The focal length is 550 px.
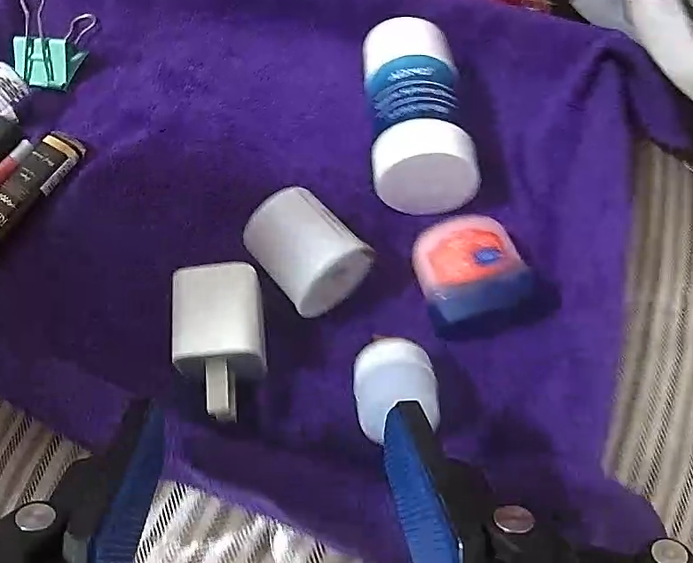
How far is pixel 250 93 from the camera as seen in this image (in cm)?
22.8

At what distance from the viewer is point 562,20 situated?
20.3 cm

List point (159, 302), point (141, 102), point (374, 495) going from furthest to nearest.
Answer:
point (141, 102) > point (159, 302) > point (374, 495)

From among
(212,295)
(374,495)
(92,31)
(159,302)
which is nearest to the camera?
(374,495)

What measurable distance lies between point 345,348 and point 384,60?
0.351 feet

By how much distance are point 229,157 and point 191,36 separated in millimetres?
88

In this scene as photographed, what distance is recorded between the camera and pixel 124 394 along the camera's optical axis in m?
0.136

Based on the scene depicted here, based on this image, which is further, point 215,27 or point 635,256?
point 215,27

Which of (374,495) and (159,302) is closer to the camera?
(374,495)

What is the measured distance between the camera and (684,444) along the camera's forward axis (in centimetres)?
16.0

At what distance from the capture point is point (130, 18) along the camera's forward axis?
0.824 feet

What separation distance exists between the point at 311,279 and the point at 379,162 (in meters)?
0.049

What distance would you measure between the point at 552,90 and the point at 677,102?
57 millimetres

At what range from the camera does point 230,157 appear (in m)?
0.211

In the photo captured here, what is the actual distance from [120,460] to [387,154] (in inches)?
4.99

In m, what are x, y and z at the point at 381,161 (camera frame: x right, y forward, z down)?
(0.012, 0.178, -0.040)

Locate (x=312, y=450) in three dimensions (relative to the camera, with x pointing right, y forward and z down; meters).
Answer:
(-0.009, 0.158, 0.051)

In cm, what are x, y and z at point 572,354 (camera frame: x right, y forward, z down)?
(6.8, 15.2, 2.2)

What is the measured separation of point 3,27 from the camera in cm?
24.2

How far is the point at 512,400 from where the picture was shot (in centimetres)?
16.5

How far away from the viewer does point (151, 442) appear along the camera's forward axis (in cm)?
9.9

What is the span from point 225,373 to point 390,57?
12.9 cm

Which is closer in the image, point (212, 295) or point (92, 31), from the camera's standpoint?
point (212, 295)
